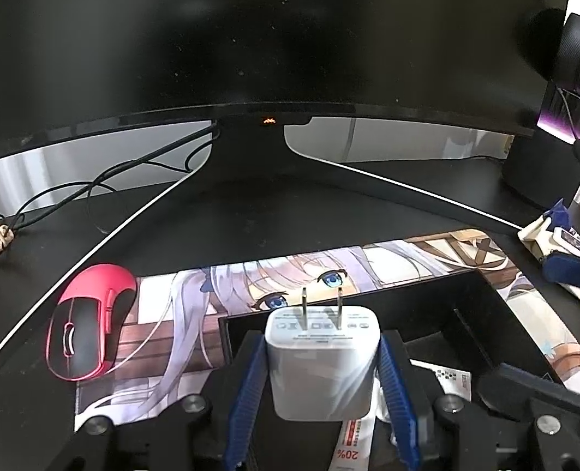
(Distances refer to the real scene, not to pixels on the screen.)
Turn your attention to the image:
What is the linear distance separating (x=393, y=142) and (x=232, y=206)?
11.12 inches

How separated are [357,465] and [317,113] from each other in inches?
9.43

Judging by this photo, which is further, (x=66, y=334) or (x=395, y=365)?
(x=66, y=334)

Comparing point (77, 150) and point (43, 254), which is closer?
point (43, 254)

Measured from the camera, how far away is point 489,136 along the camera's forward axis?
56.7 cm

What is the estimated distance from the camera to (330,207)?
38.6 cm

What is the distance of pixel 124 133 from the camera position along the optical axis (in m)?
0.395

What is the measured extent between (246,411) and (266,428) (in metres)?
0.128

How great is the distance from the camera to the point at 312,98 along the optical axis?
0.232 meters

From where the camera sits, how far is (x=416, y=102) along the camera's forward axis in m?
0.252

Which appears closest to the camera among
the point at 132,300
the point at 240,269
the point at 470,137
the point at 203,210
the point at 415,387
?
the point at 415,387

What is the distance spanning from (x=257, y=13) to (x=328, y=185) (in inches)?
10.40

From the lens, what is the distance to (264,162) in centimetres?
41.9

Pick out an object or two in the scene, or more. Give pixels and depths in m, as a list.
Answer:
- white tube [347, 463]: 0.156 m
- monitor [244, 11]: 0.180 m

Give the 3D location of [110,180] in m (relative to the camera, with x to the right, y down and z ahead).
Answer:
(-0.246, -0.076, 0.407)

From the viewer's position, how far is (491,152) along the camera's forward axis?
23.10 inches

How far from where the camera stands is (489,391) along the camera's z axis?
94 mm

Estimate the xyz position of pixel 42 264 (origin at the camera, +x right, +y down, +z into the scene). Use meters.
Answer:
(-0.279, 0.028, 0.299)
